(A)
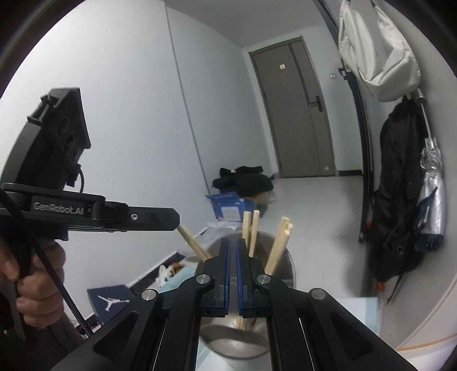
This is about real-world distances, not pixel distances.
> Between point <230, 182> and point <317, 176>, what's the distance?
roughly 1.53 m
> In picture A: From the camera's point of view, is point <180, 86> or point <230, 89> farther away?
point <230, 89>
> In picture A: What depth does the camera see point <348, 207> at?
roughly 1.27 m
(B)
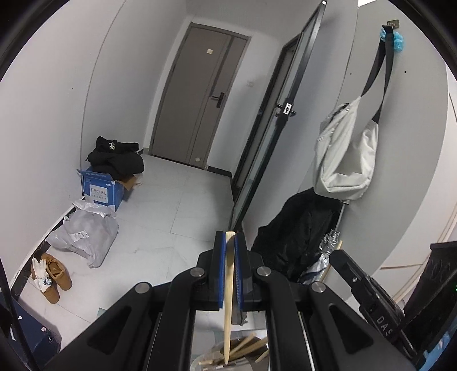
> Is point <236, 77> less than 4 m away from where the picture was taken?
yes
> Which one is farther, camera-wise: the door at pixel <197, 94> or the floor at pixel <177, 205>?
the door
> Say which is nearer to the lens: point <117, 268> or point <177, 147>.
point <117, 268>
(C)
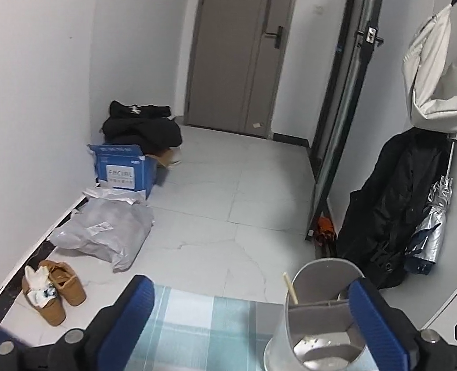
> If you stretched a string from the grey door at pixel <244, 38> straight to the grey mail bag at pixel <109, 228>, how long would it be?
roughly 2.00 m
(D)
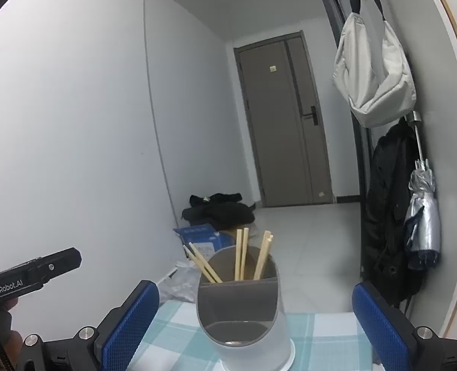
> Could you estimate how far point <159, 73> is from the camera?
roughly 1.50 m
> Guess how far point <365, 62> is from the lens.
roughly 0.42 m
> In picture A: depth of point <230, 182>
roughly 1.31 m
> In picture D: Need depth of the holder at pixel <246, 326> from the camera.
roughly 0.24 m
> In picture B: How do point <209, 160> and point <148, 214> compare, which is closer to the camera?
point <148, 214>
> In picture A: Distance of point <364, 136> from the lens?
roughly 0.64 m
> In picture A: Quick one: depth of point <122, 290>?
roughly 0.73 m
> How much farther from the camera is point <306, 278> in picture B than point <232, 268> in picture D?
0.14 m
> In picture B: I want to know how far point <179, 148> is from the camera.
roughly 2.31 m
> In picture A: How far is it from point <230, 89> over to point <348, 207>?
roughly 1.72 m
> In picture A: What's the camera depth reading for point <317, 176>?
roughly 2.26 m
